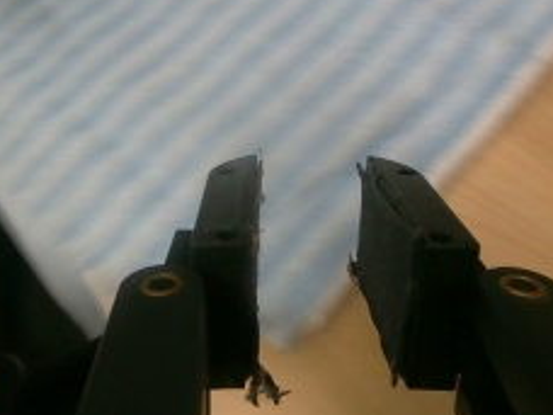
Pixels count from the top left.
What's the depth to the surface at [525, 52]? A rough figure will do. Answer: 234 mm
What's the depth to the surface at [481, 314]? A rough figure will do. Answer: 72 mm
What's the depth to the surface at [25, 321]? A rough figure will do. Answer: 219 mm
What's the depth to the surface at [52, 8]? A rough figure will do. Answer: 284 mm
